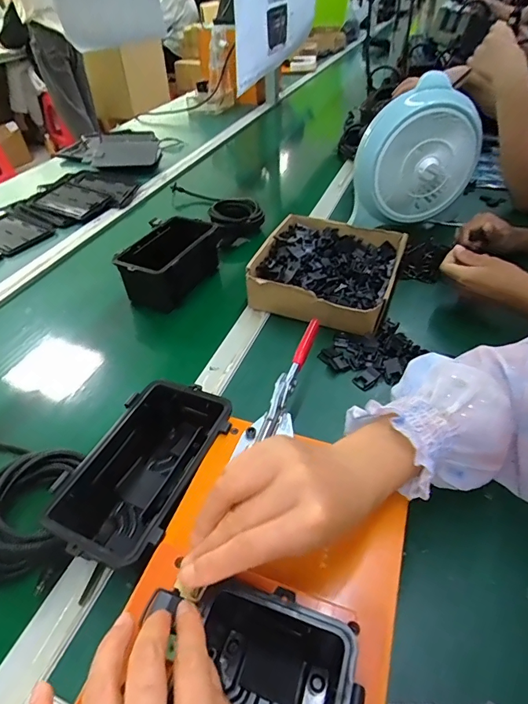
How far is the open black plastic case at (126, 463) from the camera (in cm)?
40.9
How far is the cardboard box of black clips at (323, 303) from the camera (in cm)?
68.3
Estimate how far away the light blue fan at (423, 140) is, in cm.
77.9
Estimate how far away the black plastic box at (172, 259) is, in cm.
71.3
